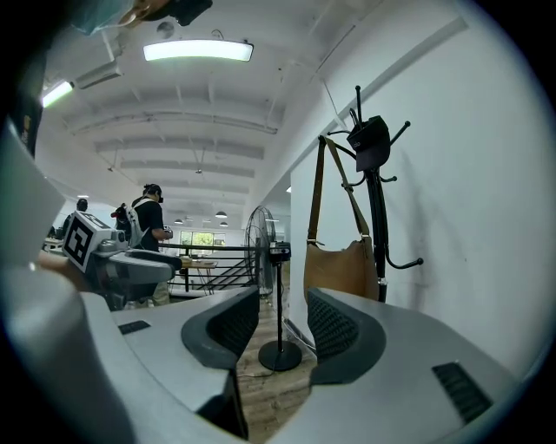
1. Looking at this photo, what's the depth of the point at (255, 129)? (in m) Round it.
It's roughly 2.43 m from the lens.
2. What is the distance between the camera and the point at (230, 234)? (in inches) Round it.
181 in or so.
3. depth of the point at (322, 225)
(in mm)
The depth is 1137 mm.
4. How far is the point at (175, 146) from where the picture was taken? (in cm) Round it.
Approximately 261 cm.
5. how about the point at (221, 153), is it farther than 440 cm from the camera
No
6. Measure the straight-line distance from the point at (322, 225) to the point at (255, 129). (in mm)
My estimate is 2547 mm.
